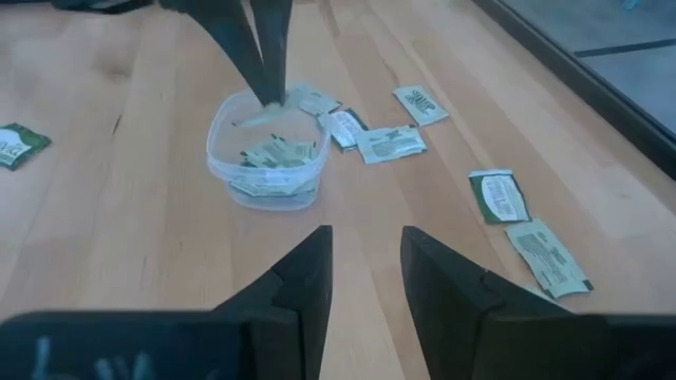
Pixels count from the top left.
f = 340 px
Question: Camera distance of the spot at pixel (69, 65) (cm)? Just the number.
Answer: 38.1

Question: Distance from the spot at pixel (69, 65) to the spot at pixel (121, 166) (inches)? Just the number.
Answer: 7.5

